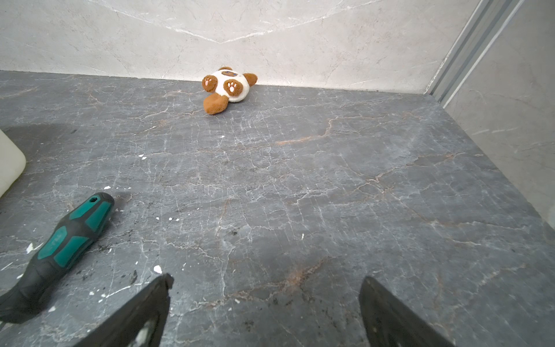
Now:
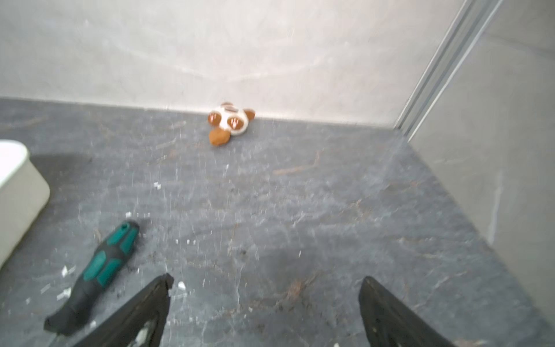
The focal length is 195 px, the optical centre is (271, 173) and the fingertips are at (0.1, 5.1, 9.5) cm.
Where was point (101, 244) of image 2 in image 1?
[63, 219]
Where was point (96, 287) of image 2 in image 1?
[54, 267]
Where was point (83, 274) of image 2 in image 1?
[38, 252]
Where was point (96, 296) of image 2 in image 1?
[57, 278]
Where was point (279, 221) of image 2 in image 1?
[280, 198]
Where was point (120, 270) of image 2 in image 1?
[90, 250]
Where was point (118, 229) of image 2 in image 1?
[86, 202]
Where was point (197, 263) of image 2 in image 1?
[178, 244]
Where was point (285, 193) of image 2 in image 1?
[289, 166]
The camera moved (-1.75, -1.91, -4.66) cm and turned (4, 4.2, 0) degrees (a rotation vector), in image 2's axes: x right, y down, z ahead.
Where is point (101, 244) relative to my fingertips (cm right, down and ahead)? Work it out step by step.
Same point in image 1: (63, 219)
Lens distortion: small
Without the rotation = (63, 219) rotated by (-4, -4.2, 0) degrees = (25, 238)
Shift in x = 25 - 101 = -76 px
Pixels from centre = 25 - 271 = -246 px
Depth = (focal length × move right - pixels from centre × move ahead) / shift = (195 × (-1.75) - (-246) × (-4.66)) / (-76) = (-341.25 - 1146.36) / (-76) = -1487.61 / (-76) = 19.6 cm
Right of the camera ≈ -17.1 cm
Down from the camera ≈ 6.7 cm
From the fingertips = (right, down, depth) - fingertips = (-17.1, 6.7, 19.6) - (0.1, 5.1, 9.5) = (-17.2, 1.6, 10.1) cm
Between the fingers? no
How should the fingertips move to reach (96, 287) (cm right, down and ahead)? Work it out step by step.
Same point in image 1: (54, 267)
Lens distortion: small
Without the rotation = (54, 267) rotated by (-4, -4.2, 0) degrees = (9, 294)
Shift in x = 9 - 96 = -87 px
Pixels from centre = 9 - 271 = -262 px
Depth = (focal length × move right - pixels from centre × move ahead) / shift = (195 × (-1.75) - (-262) × (-4.66)) / (-87) = (-341.25 - 1220.92) / (-87) = -1562.17 / (-87) = 18.0 cm
Right of the camera ≈ -16.2 cm
Down from the camera ≈ 9.9 cm
From the fingertips = (right, down, depth) - fingertips = (-16.2, 9.9, 18.0) - (0.1, 5.1, 9.5) = (-16.3, 4.8, 8.5) cm
Between the fingers? no
